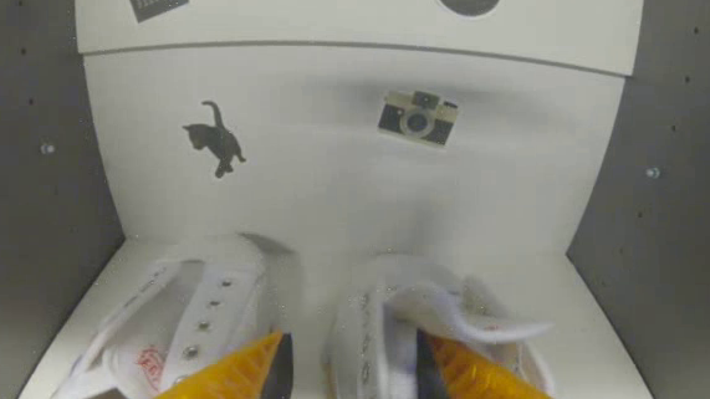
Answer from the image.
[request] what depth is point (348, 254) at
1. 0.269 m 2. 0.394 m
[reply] 1.
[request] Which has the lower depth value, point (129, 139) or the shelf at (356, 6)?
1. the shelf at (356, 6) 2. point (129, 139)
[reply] 1.
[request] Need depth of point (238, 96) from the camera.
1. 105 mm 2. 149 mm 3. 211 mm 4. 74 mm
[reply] 3.
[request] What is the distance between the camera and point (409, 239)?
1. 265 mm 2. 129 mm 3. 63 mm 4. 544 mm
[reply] 1.
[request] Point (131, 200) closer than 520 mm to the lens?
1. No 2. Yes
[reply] 2.
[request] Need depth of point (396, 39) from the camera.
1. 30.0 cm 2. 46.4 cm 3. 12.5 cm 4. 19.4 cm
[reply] 4.
